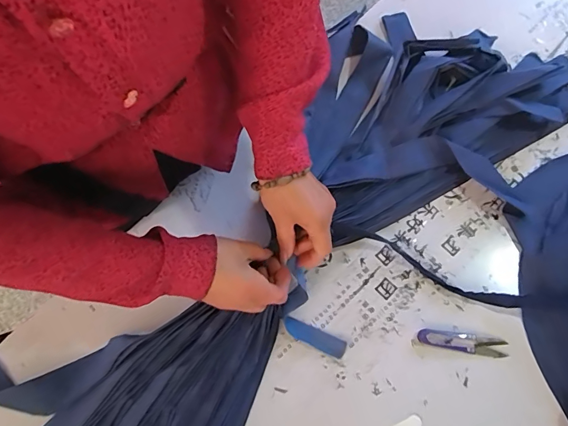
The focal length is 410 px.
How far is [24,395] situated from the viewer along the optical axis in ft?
1.675

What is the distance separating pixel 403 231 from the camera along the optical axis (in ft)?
1.756

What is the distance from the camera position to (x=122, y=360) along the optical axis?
0.497m

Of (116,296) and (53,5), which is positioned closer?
(53,5)

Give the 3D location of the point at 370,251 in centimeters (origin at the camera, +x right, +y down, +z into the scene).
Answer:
(11.4, 5.0, 53.2)

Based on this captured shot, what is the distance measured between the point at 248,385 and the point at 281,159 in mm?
266

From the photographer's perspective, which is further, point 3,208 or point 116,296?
point 116,296

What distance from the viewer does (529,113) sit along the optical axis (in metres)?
0.526

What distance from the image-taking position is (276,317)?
1.641ft

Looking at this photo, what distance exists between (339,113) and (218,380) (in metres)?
0.392

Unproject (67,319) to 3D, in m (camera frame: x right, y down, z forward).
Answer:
(-0.277, 0.137, 0.551)

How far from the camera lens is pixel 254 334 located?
0.491m

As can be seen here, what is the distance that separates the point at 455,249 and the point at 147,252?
14.74 inches

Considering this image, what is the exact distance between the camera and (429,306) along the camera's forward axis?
19.77 inches

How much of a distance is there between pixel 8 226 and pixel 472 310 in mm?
484

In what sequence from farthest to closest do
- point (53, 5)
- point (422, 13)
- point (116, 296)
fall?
point (422, 13)
point (116, 296)
point (53, 5)

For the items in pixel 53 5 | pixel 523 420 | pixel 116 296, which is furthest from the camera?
pixel 523 420

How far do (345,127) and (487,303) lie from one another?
0.302 metres

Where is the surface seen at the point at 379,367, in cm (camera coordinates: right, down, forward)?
(11.5, 18.5, 48.7)

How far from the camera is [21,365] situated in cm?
53.2

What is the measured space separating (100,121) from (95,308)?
1.095 ft

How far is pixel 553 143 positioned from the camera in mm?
553

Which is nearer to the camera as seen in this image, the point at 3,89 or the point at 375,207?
the point at 3,89
